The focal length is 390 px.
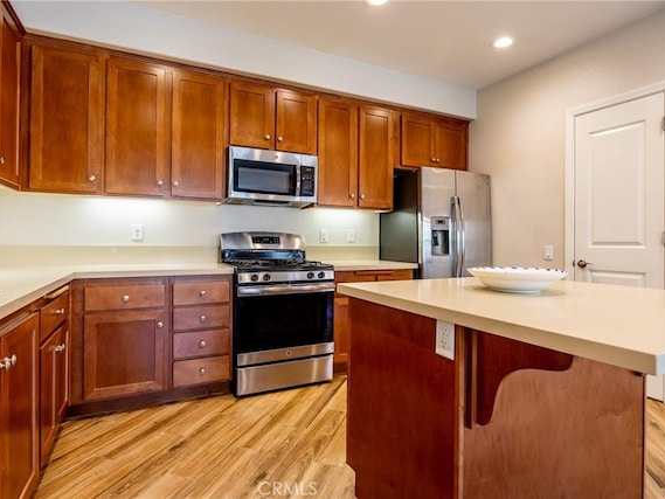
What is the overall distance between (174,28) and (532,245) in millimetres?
3232

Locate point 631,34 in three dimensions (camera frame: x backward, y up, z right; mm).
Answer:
(-2707, 1480, 2059)

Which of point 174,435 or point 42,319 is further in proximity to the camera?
point 174,435

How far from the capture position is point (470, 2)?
2.52 m

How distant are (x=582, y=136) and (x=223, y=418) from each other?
3.24 metres

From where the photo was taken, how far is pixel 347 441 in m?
1.64

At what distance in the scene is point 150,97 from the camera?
2695mm

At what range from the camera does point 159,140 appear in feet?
8.94

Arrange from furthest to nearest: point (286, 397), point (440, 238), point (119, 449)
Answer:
point (440, 238) > point (286, 397) > point (119, 449)

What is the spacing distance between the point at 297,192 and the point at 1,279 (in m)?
1.89

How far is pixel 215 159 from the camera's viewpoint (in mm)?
2891

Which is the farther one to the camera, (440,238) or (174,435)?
(440,238)

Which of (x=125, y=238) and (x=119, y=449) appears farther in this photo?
(x=125, y=238)

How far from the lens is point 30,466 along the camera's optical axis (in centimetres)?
148

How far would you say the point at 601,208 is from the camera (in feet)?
9.48

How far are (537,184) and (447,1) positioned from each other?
168cm

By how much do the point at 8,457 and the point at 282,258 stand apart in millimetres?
2213

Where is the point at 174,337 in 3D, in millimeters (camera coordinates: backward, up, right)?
(-2518, -558, -1004)

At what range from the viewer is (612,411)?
1428mm

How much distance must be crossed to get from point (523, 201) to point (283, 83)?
7.48 ft

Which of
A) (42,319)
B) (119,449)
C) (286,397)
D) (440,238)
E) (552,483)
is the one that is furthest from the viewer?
(440,238)

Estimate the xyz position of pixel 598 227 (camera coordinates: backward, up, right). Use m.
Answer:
(-2.91, 0.16, 1.97)

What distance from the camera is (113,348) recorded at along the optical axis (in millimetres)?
2369
